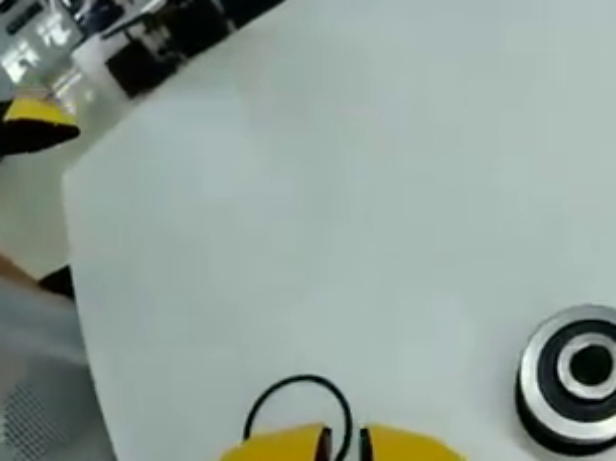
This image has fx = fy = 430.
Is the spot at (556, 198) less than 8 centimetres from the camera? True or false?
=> false
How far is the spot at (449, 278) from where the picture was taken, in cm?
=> 15.6 centimetres
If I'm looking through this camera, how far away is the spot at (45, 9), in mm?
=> 3751 millimetres
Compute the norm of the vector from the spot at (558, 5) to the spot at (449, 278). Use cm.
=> 26.1 centimetres
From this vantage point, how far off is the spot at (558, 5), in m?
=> 0.256 metres
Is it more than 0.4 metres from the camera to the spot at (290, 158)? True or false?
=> false
